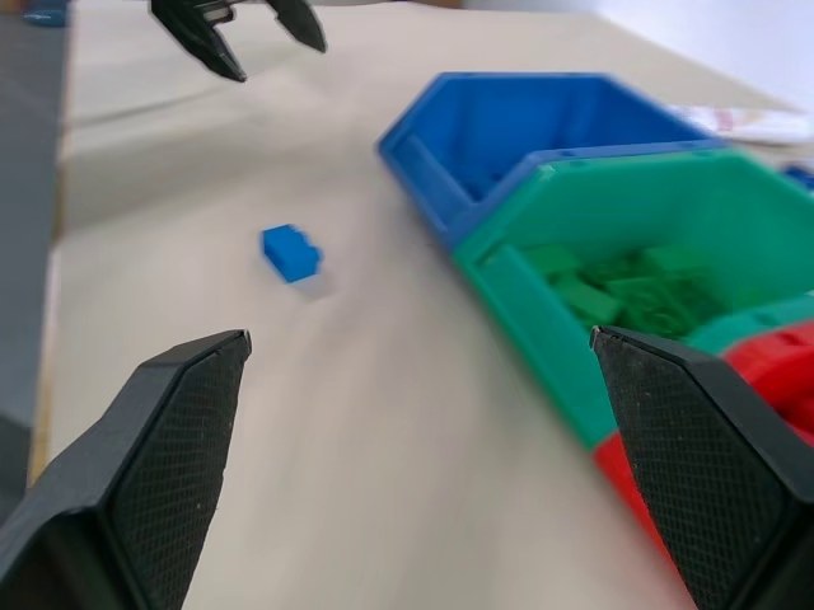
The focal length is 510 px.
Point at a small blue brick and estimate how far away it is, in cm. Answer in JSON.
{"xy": [289, 250], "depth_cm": 27.3}
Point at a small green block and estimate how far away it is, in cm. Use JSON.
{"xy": [592, 305], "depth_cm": 24.0}
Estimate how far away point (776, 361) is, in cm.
16.5
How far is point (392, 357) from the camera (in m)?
0.25
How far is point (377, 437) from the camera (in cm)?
21.5
